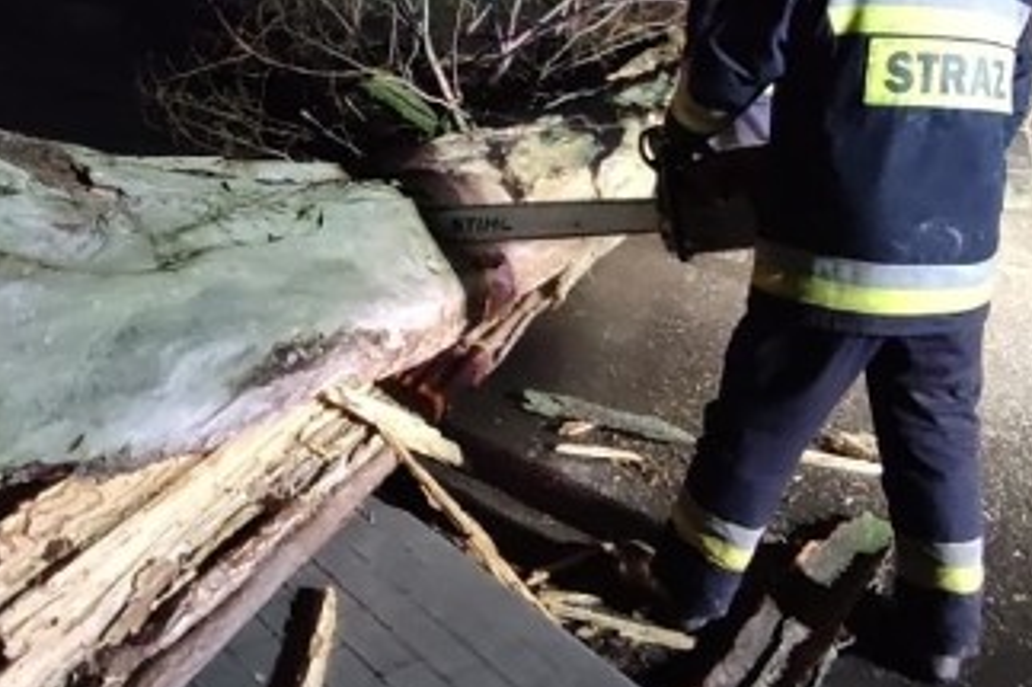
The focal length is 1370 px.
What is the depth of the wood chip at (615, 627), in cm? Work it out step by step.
Edge pixels: (553, 614), (693, 647)
Actual size ≈ 33.9 cm
Apparent size = √((693 − 553)² + (647 − 614)²) = 144 px
Distance from the camera = focal length × actual size ÷ apparent size = 1370 × 33.9 ÷ 144 = 322.5 cm
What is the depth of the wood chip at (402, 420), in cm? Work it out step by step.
Edge pixels: (338, 387), (463, 465)
Actual size ≈ 36.5 cm
Apparent size = √((463 − 338)² + (465 − 387)²) = 147 px
Distance from the camera = focal length × actual size ÷ apparent size = 1370 × 36.5 ÷ 147 = 340.2 cm
